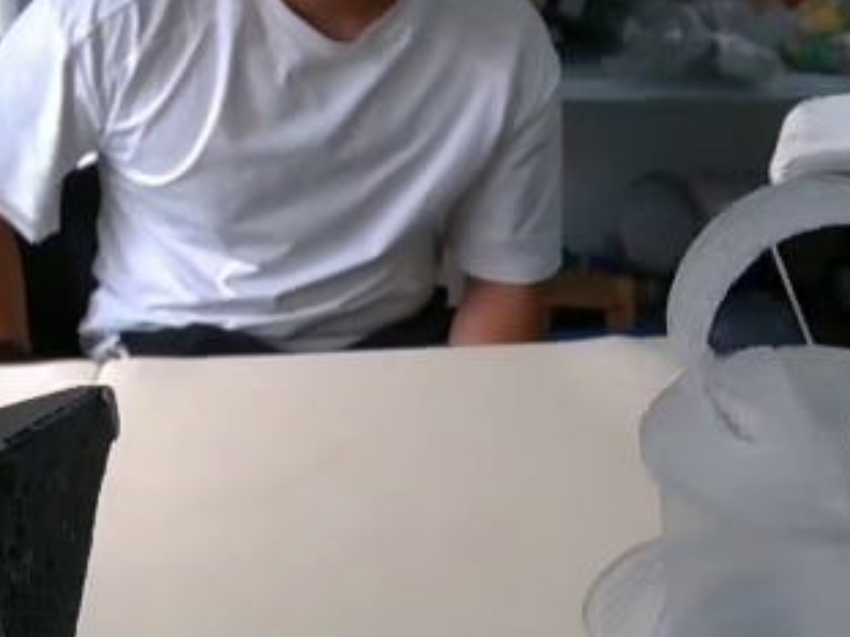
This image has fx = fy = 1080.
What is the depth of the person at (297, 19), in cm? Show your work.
Real size ≈ 46.6 cm
Edge pixels: (11, 29), (535, 12)
Size in pixels = √((535 − 11)² + (29 − 12)²) = 524 px
Distance from the camera = focal length × real size / size in pixels = 1080 × 46.6 / 524 = 96.0 cm
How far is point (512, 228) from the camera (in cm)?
106.4
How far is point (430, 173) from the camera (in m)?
0.985
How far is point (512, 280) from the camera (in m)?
1.096
